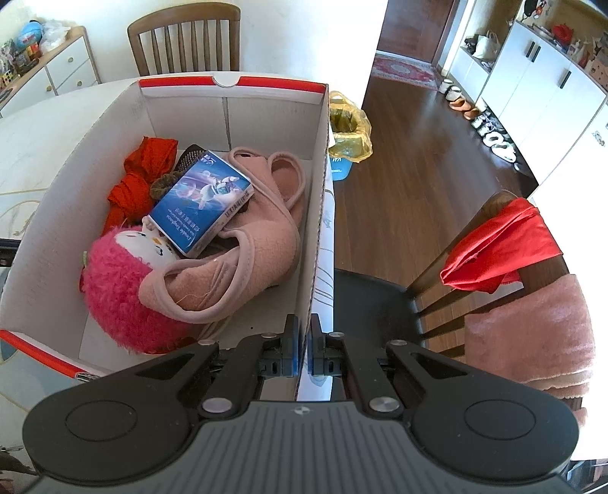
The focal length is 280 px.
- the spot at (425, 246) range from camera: 118.1 cm
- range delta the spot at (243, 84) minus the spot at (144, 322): 7.9 cm
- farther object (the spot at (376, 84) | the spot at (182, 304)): the spot at (376, 84)
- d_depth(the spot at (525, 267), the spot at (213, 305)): 17.2 cm
